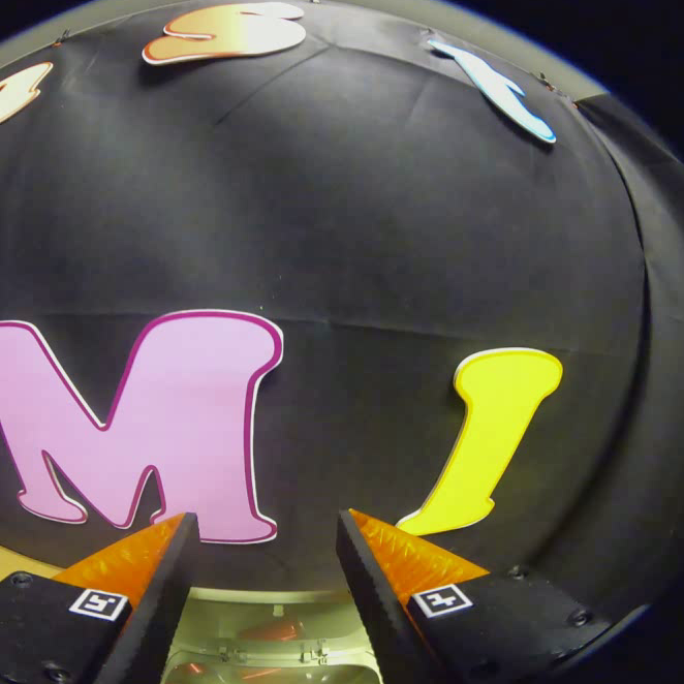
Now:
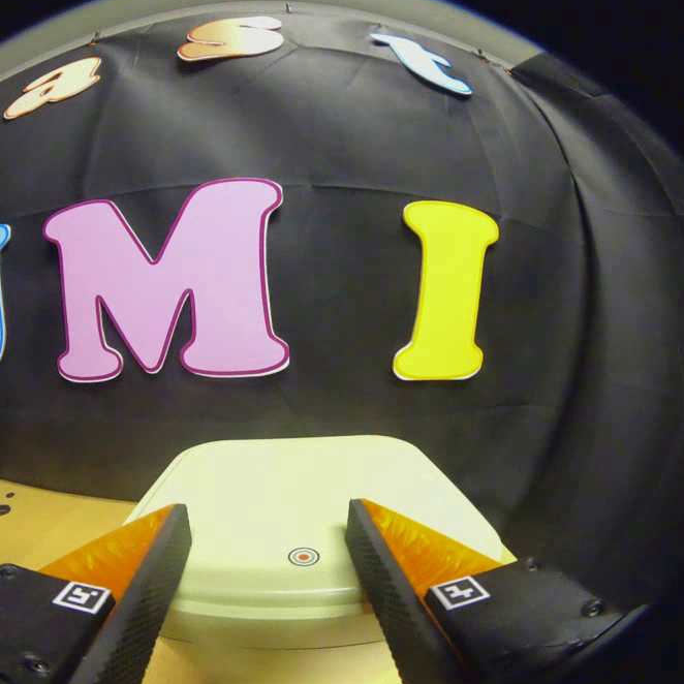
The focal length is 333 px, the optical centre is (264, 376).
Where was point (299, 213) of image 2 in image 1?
[307, 364]
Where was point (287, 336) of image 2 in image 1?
[276, 513]
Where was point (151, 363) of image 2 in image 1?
[118, 521]
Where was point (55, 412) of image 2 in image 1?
[28, 525]
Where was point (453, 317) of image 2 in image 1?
[474, 483]
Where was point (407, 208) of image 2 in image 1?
[463, 365]
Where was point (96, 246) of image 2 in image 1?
[27, 389]
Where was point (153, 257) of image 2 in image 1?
[101, 420]
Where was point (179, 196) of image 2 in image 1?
[127, 333]
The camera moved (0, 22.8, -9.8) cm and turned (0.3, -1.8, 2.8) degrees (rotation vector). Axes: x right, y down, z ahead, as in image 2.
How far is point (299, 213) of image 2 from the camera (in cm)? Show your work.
In image 1: (307, 364)
Lens distortion: too large to triangulate
Estimated depth ≈ 36.7 cm
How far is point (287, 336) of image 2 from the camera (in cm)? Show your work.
In image 1: (276, 513)
Lens distortion: too large to triangulate
Estimated depth ≈ 42.7 cm
